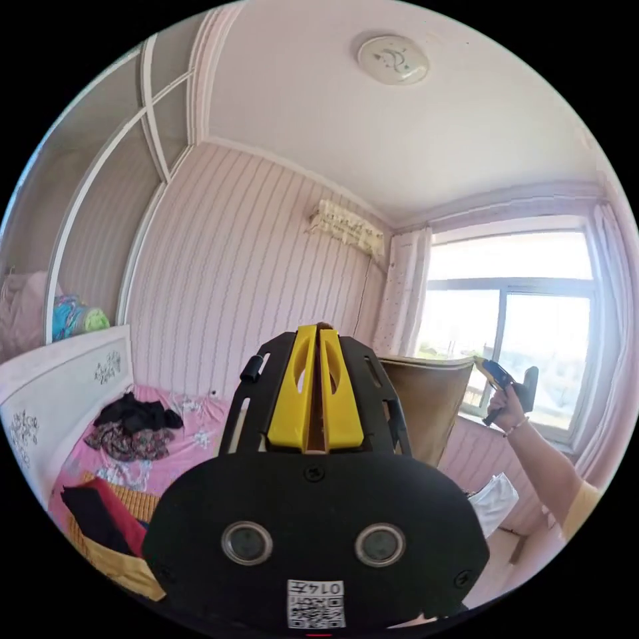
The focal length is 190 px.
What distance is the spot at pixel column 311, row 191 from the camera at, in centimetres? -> It's about 182.1 centimetres away.
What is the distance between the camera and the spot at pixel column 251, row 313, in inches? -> Its depth is about 66.8 inches.
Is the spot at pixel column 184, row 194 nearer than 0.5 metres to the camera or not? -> No
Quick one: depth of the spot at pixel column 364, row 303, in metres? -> Estimated at 2.328 metres.
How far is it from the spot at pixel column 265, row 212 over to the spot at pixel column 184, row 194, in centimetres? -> It comes to 86.1 centimetres.
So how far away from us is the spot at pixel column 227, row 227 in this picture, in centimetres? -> Around 148.3 centimetres.
